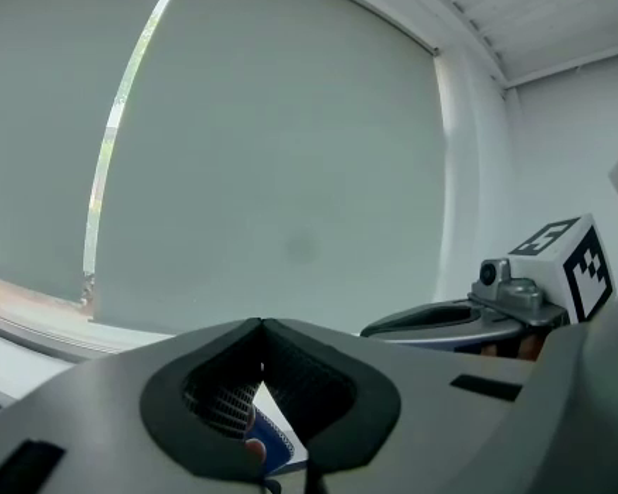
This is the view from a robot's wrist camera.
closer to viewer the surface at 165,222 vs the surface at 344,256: the surface at 165,222
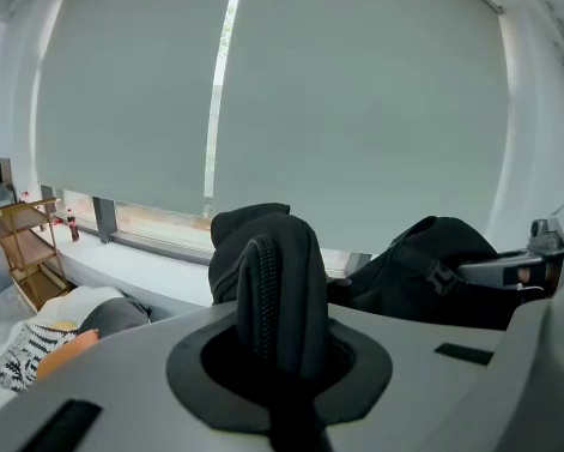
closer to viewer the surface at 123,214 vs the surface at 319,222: the surface at 319,222
